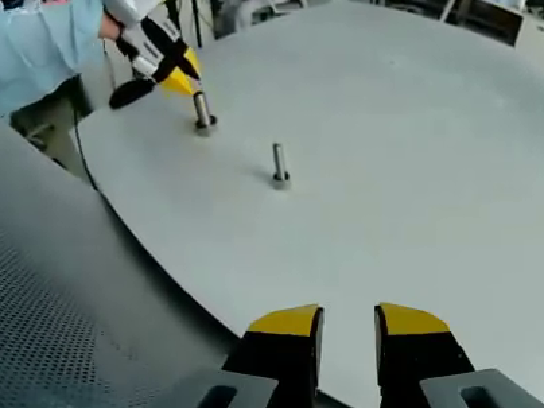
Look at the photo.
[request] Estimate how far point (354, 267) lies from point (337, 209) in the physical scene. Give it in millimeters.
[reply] 73 millimeters
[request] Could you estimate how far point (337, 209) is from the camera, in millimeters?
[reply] 308 millimeters
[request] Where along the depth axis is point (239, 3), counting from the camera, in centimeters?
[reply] 201.5 centimeters
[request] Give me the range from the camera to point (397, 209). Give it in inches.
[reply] 11.6 inches
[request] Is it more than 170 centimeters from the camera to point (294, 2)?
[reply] yep
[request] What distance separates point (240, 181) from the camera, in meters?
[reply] 0.355 meters
